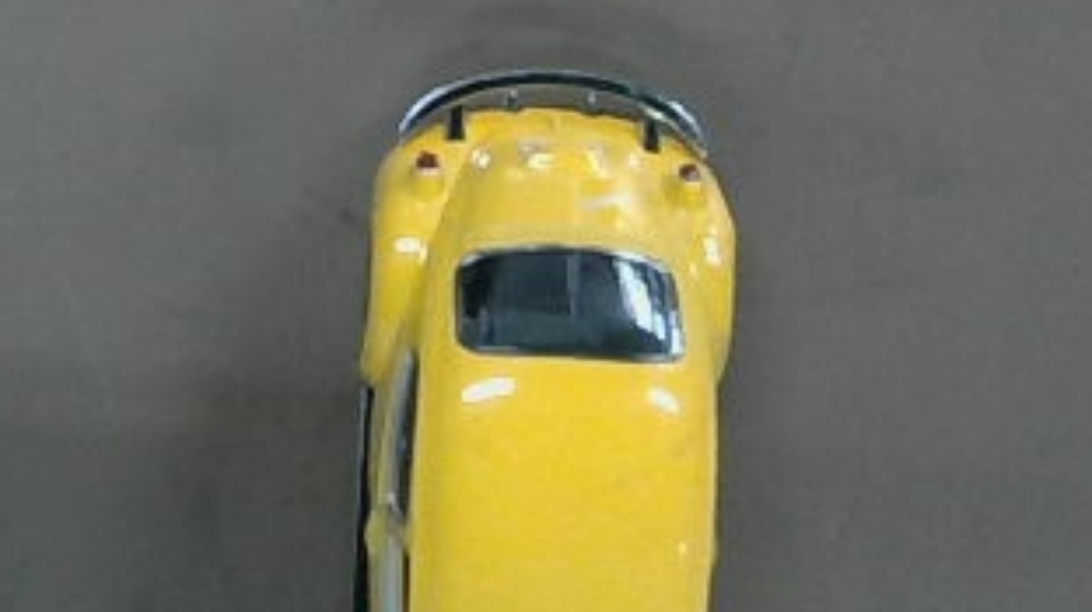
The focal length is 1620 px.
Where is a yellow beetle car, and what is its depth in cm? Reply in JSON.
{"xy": [554, 236], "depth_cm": 19.9}
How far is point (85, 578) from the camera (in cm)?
23.4
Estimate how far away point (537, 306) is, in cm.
19.5
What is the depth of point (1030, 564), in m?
0.230
